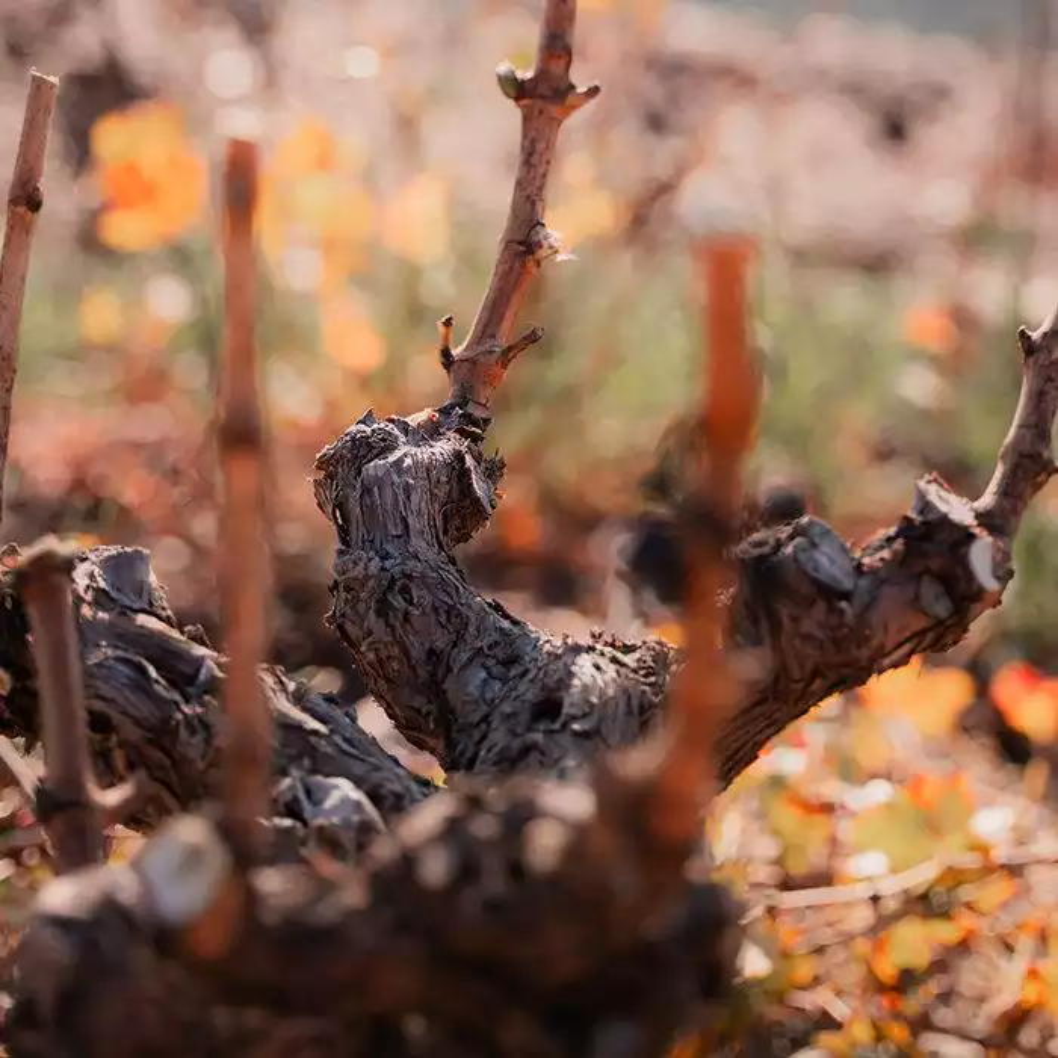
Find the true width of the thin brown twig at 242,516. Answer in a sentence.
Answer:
The estimated width of the thin brown twig at 242,516 is 0.7 cm.
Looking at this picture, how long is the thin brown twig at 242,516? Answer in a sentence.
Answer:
The object referred to as the thin brown twig at 242,516 is roughly 14.0 cm long.
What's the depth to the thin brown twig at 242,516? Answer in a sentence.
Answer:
The camera is separated from the thin brown twig at 242,516 by 44.9 cm.
